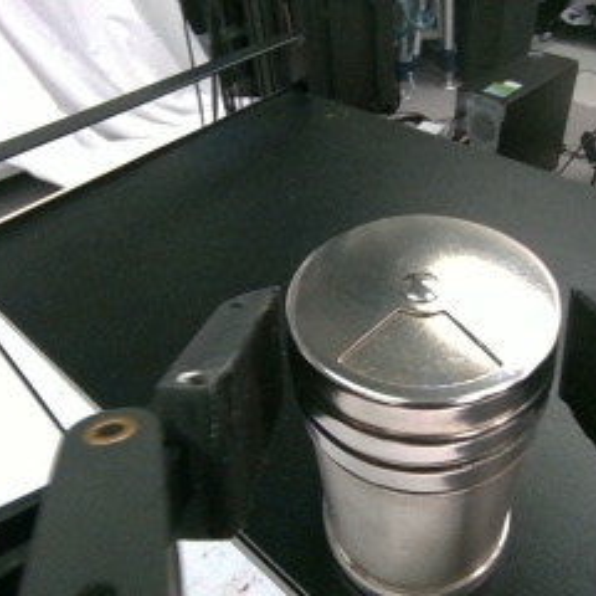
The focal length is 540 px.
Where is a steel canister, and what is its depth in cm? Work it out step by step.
Pixel: (423, 304)
Edge pixels: (301, 404), (542, 404)
Span in pixels = 542 - 301 = 241 px
True span: about 3.1 cm
Distance = focal length * true span / span in pixels = 540 * 3.1 / 241 = 6.9 cm
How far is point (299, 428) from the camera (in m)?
0.154
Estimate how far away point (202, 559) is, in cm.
27.2
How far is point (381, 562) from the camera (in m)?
0.088
